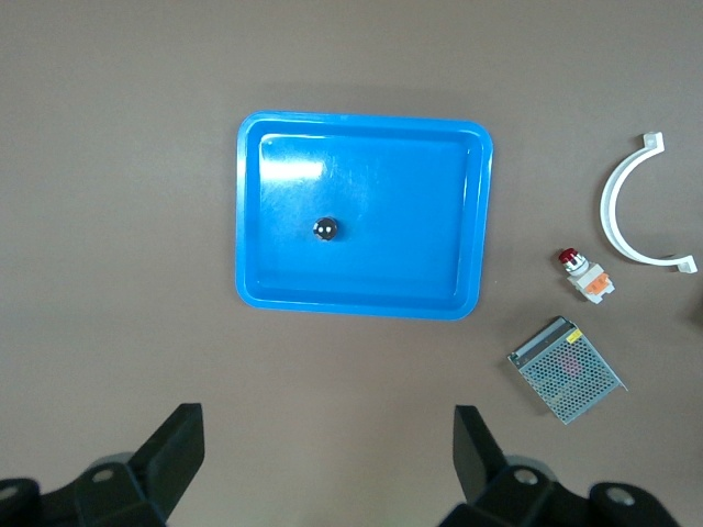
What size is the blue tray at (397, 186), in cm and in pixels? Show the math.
Actual size ≈ 33.4 cm
Opposite edges: (236, 207), (485, 222)
Size in pixels = √((485 - 236)² + (222 - 207)²) = 249 px
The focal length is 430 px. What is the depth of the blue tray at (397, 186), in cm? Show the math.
Depth = focal length × actual size / size in pixels = 430 × 33.4 / 249 = 57.7 cm
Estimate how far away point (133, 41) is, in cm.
56.8
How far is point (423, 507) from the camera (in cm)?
66.7
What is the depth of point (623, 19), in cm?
54.8
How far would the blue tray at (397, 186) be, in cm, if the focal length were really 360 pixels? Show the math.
Depth = focal length × actual size / size in pixels = 360 × 33.4 / 249 = 48.3 cm
